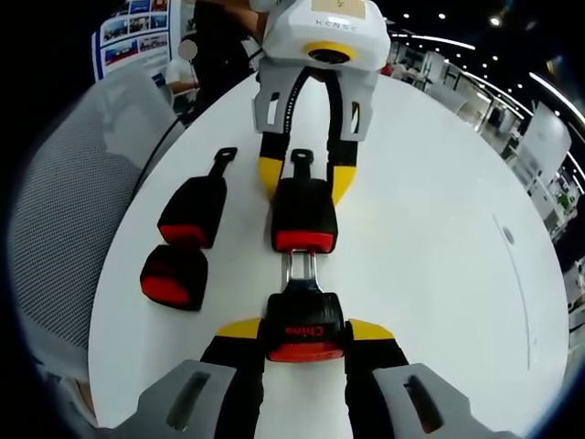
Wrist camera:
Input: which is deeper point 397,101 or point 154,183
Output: Point 397,101.
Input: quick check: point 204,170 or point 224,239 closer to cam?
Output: Point 224,239.
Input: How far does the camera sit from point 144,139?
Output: Approx. 9 inches.
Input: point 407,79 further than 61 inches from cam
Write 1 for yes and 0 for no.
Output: 1
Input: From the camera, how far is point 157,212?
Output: Approx. 7 inches.
